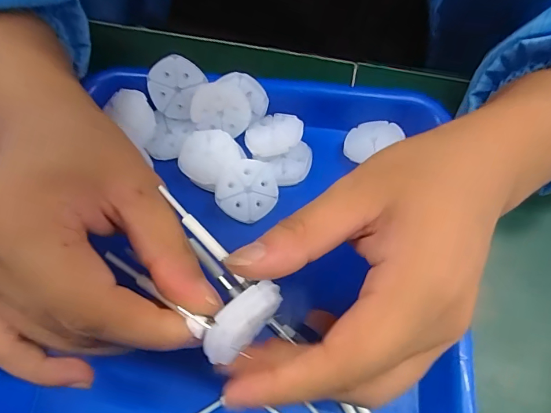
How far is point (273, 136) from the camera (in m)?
0.256
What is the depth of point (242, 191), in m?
0.247
